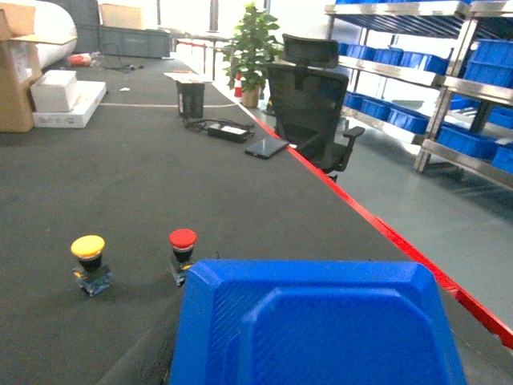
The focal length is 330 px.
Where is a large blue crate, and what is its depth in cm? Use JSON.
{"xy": [310, 322], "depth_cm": 6.5}
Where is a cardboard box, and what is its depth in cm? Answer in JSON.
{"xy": [91, 91], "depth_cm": 128.6}
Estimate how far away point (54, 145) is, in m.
0.902
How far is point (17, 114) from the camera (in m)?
0.932
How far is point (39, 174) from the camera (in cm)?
74.9
